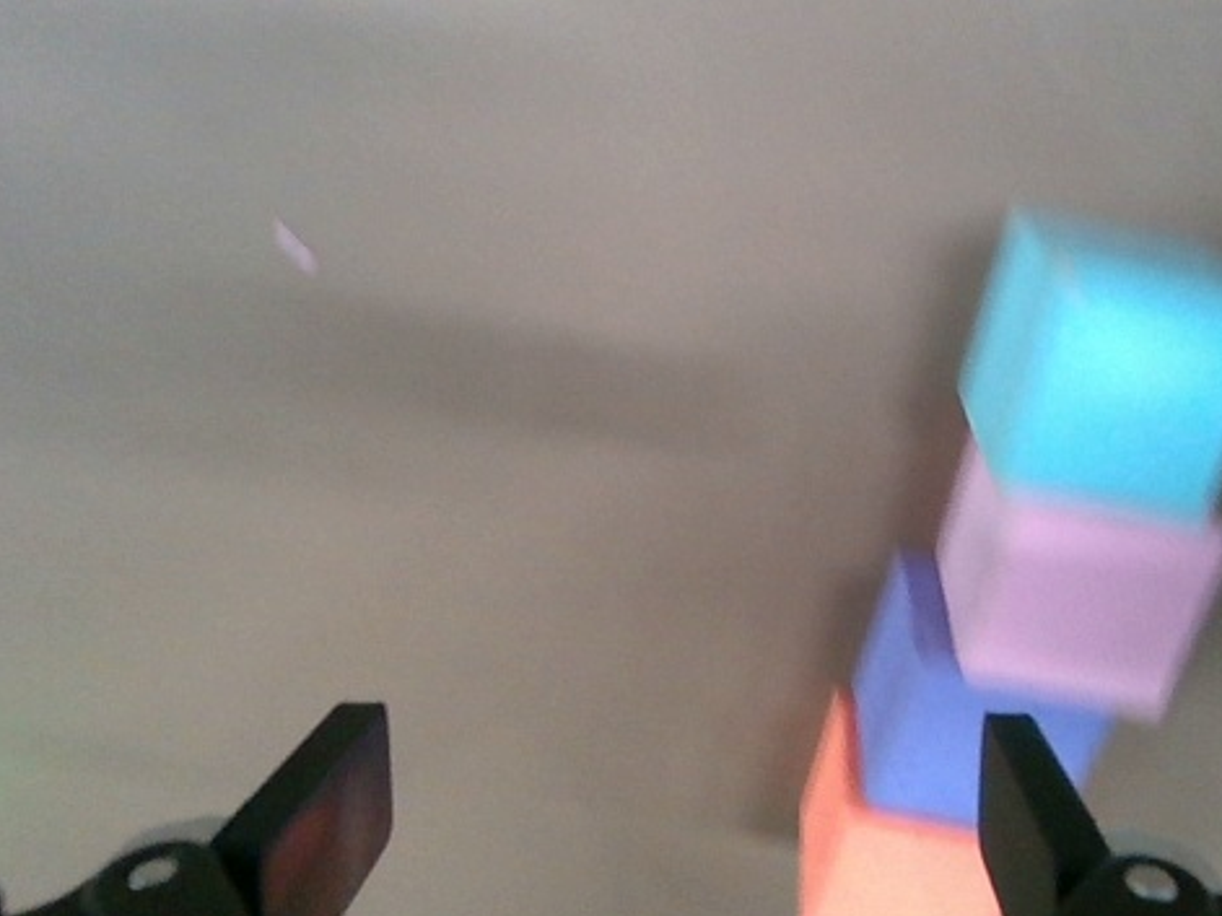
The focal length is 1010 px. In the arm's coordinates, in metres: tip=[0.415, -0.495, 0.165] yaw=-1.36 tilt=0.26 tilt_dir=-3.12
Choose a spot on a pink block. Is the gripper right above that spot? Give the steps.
Pink block: at (1080, 603)
Where the gripper would land: (742, 396)
Offset right in the picture ≈ 0.097 m
Offset up in the picture ≈ -0.040 m
Picture right, in the arm's axes = (cos(yaw), sin(yaw)) = (cos(-1.36), sin(-1.36)) = (0.209, -0.978)
Picture up, in the arm's axes = (-sin(yaw), cos(yaw)) = (0.978, 0.209)
Move = offset right × picture right + offset up × picture up = 0.097 × (0.209, -0.978) + (-0.040) × (0.978, 0.209) = (-0.019, -0.103) m
New position = tip + move = (0.415, -0.495) + (-0.019, -0.103) = (0.396, -0.598) m
Distance to move = √((-0.019)² + (-0.103)²) = 0.105 m
Lined up (within 0.02 m)? 0.105 ≥ 0.02, so no
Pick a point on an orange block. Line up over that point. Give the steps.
Orange block: at (893, 888)
Where the gripper would land: (742, 396)
Offset right in the picture ≈ 0.048 m
Offset up in the picture ≈ -0.152 m
Picture right, in the arm's axes = (cos(yaw), sin(yaw)) = (cos(-1.36), sin(-1.36)) = (0.209, -0.978)
Picture up, in the arm's axes = (-sin(yaw), cos(yaw)) = (0.978, 0.209)
Move = offset right × picture right + offset up × picture up = 0.048 × (0.209, -0.978) + (-0.152) × (0.978, 0.209) = (-0.139, -0.079) m
New position = tip + move = (0.415, -0.495) + (-0.139, -0.079) = (0.276, -0.574) m
Distance to move = √((-0.139)² + (-0.079)²) = 0.160 m
Lined up already (within 0.02 m)? 0.160 ≥ 0.02, so no
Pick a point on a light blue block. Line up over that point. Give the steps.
Light blue block: at (1124, 351)
Where the gripper would land: (742, 396)
Offset right in the picture ≈ 0.100 m
Offset up in the picture ≈ 0.034 m
Picture right, in the arm's axes = (cos(yaw), sin(yaw)) = (cos(-1.36), sin(-1.36)) = (0.209, -0.978)
Picture up, in the arm's axes = (-sin(yaw), cos(yaw)) = (0.978, 0.209)
Move = offset right × picture right + offset up × picture up = 0.100 × (0.209, -0.978) + 0.034 × (0.978, 0.209) = (0.054, -0.091) m
New position = tip + move = (0.415, -0.495) + (0.054, -0.091) = (0.469, -0.586) m
Distance to move = √(0.054² + (-0.091)²) = 0.106 m
Lined up already (within 0.02 m)? 0.106 ≥ 0.02, so no
